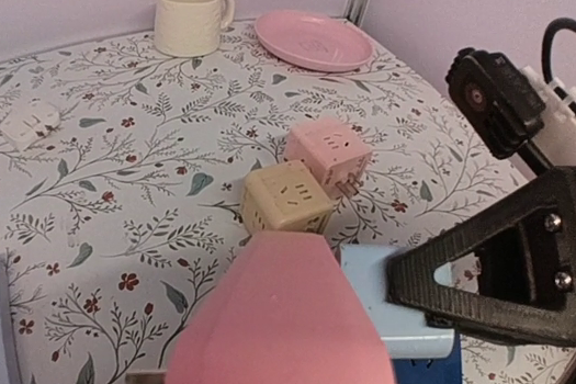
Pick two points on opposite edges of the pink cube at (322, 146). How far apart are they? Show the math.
Real size: about 8.3 cm
Endpoints: (297, 125), (360, 179)
Apparent size = sqrt((360 - 297)^2 + (179 - 125)^2) = 83 px
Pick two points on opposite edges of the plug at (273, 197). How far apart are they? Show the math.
Real size: about 6.9 cm
Endpoints: (243, 197), (327, 197)
Apparent size = 327 - 243 = 84 px
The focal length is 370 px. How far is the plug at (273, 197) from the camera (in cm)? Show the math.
Depth = focal length * real size / apparent size = 370 * 6.9 / 84 = 30.4 cm
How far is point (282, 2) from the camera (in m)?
0.660
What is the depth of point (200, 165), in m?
0.372
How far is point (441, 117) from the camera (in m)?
0.522
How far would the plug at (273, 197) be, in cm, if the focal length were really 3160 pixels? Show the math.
Depth = focal length * real size / apparent size = 3160 * 6.9 / 84 = 259.6 cm
